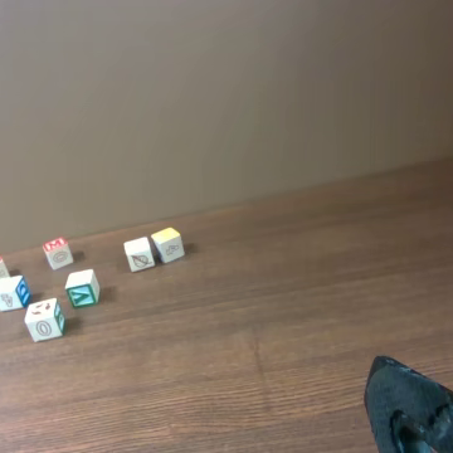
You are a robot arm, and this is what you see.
Report the distance the cat-picture cube at 10,291 lies ahead of the fingertips along the gripper's heading.
Answer: 33.3 cm
What is the lateral distance, with direction, from the gripper tips to the cat-picture cube at 10,291?
Answer: 19.1 cm to the left
